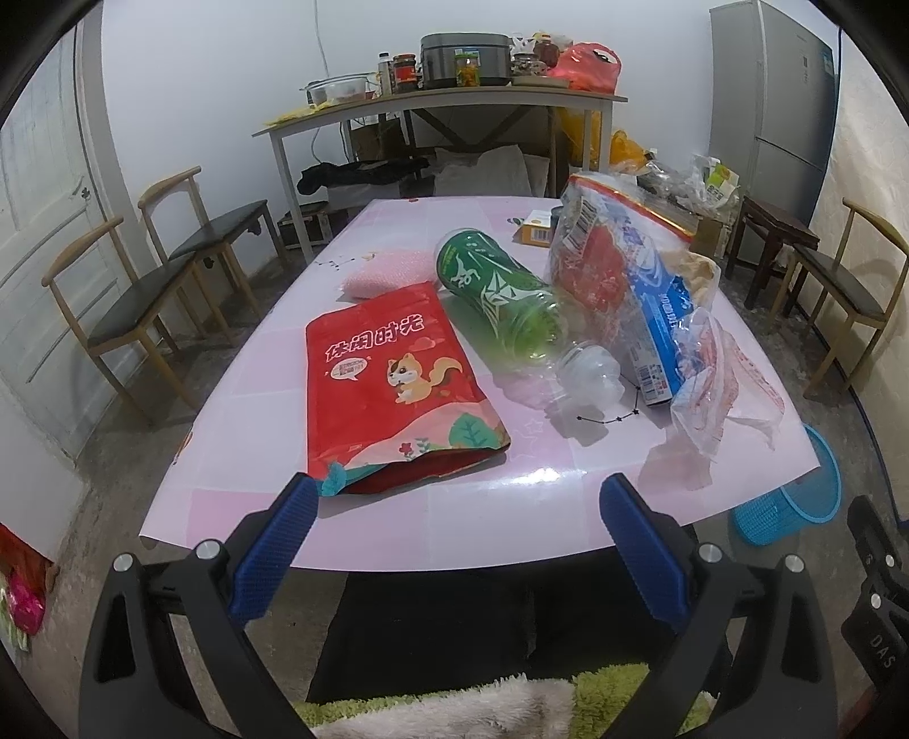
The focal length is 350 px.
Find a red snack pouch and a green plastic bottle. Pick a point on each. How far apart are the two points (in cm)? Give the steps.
Red snack pouch: at (399, 409), depth: about 23.6 cm
Green plastic bottle: at (475, 268), depth: about 28.8 cm
Gap across the image: about 12.8 cm
Depth gap = 28.8 - 23.6 = 5.2 cm
Straight-line distance = sqrt(gap across the image^2 + depth gap^2) = sqrt(12.8^2 + 5.2^2) = 13.8 cm
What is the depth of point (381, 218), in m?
0.596
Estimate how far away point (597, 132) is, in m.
1.347
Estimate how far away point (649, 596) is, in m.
0.066
